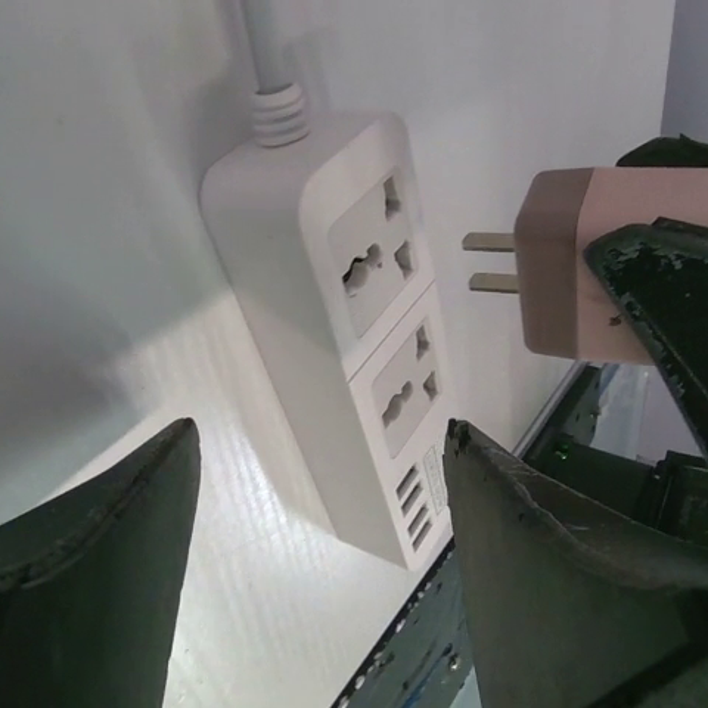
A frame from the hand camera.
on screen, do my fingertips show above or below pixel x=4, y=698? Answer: above
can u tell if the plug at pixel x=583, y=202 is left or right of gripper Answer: right
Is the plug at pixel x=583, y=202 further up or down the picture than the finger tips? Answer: up
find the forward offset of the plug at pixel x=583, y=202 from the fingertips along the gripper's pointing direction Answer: 2.7 cm
